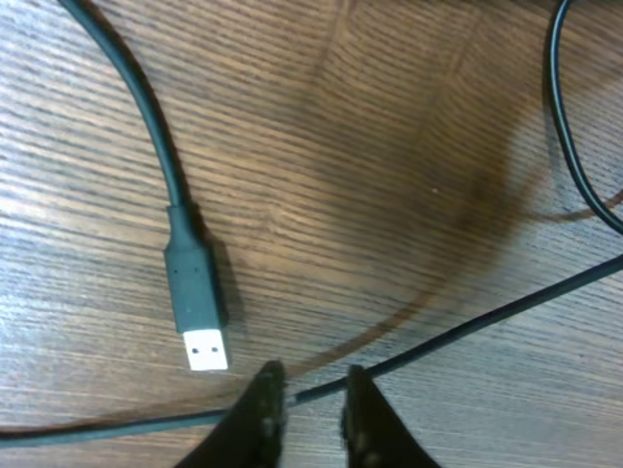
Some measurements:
<question>how wide would u say the plug at column 187, row 255 is
Answer in centimetres.</question>
<answer>1.4</answer>
